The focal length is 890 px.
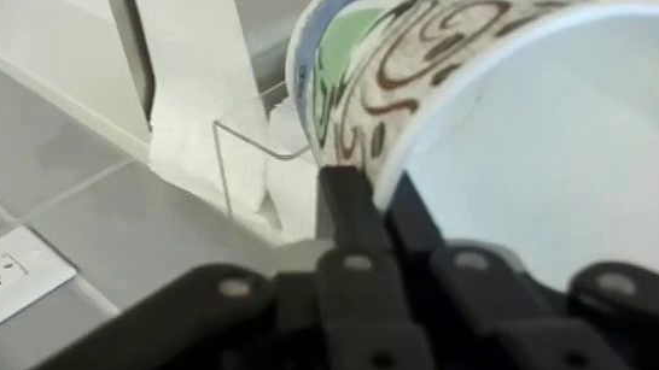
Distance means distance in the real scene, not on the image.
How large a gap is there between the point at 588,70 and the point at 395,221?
7.9cm

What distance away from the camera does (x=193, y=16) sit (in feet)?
1.576

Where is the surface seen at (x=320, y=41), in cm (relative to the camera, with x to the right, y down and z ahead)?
(-0.2, -3.6, 21.8)

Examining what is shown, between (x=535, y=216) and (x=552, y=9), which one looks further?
(x=535, y=216)

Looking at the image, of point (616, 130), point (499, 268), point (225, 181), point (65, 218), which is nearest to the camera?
point (499, 268)

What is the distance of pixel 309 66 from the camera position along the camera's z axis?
0.723 ft

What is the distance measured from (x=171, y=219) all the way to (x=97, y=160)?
0.345 ft

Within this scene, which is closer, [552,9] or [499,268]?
[499,268]

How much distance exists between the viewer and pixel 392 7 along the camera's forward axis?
0.642 ft

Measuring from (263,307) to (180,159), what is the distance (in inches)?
18.09

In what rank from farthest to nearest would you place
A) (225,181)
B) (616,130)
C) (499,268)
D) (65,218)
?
(65,218) > (225,181) > (616,130) > (499,268)

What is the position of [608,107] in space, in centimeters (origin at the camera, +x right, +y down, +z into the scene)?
(6.1, -1.8, 20.7)

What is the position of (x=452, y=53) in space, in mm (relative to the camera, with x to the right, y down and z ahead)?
(22, -24, 161)

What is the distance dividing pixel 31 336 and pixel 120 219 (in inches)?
4.17

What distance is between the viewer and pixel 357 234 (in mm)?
141

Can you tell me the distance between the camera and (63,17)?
827 millimetres

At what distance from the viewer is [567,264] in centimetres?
21.7

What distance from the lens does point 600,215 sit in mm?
213

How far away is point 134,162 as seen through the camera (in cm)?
64.1

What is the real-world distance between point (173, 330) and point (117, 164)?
548 mm

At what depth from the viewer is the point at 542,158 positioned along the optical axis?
22.0 cm

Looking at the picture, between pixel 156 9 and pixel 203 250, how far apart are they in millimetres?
154

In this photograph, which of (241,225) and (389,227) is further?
(241,225)
